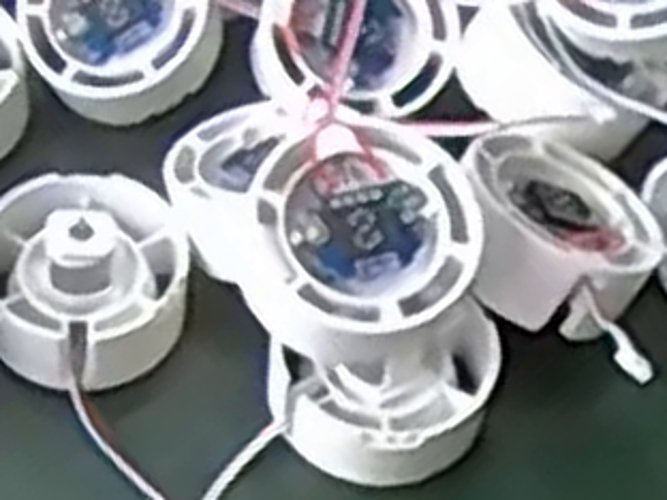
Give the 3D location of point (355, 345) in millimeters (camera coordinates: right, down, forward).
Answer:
(5, 23, 405)

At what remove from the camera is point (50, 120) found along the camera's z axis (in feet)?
1.559

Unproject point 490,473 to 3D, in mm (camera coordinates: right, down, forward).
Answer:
(38, 55, 424)

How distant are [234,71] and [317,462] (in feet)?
0.411

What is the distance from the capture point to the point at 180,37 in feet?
1.516

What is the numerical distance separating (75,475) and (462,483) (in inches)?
3.75

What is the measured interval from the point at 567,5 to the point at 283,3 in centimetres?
7.6

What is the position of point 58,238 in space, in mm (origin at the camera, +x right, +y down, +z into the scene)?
(-69, -3, 420)

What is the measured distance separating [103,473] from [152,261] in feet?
0.198

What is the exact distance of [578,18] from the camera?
1.473 ft

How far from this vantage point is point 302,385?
0.415 meters

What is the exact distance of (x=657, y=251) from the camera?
43.7 centimetres

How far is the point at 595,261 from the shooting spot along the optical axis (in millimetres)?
419

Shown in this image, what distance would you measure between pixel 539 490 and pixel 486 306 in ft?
0.152

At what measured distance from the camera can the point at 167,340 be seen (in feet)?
1.407

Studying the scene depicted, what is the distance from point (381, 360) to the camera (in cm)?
40.9

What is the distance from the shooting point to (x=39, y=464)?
41.2 cm
